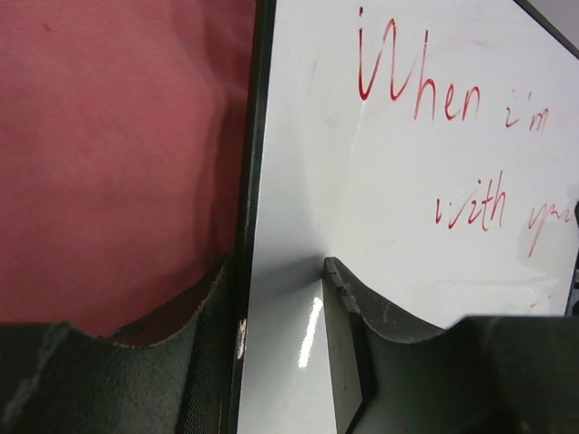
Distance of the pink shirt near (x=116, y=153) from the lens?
Approximately 0.112 m

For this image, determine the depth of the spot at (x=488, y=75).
Approximately 0.216 m

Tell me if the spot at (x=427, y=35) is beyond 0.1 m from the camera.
Yes

